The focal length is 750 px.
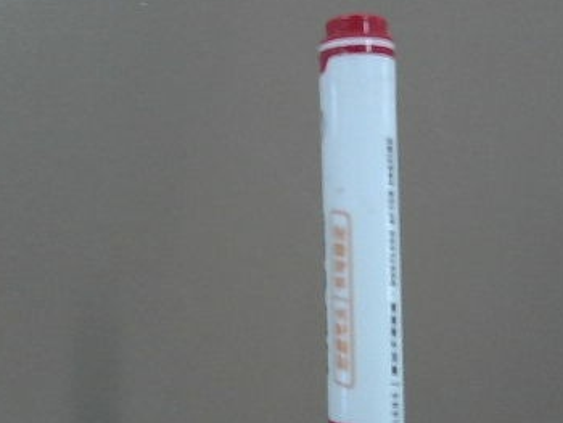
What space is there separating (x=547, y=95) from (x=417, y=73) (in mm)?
52

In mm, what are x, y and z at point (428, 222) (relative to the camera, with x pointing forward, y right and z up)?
(294, 58, -4)

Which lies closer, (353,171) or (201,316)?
(353,171)

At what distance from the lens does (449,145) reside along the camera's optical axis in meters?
0.296

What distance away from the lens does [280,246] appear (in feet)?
0.987

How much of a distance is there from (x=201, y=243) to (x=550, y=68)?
0.157m

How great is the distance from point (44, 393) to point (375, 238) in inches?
8.62

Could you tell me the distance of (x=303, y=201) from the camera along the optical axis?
0.990ft

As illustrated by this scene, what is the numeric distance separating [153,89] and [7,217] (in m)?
0.082

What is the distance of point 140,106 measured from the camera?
0.315 m

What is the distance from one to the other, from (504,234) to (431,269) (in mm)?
31

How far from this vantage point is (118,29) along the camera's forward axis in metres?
0.321

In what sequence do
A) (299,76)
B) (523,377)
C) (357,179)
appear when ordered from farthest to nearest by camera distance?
1. (299,76)
2. (523,377)
3. (357,179)

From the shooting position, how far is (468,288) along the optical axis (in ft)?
0.948

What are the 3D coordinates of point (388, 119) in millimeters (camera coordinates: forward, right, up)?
(134, 19, 17)

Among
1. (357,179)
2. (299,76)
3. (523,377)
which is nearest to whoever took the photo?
(357,179)

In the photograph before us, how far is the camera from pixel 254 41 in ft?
1.023

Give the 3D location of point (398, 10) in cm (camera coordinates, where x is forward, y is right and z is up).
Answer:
(30.5, 4.8, 8.3)

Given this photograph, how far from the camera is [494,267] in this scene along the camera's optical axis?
0.946 ft

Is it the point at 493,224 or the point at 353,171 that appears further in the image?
the point at 493,224

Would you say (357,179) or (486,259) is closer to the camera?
(357,179)

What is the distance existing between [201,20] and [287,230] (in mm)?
97

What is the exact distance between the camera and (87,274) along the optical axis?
31.1 cm
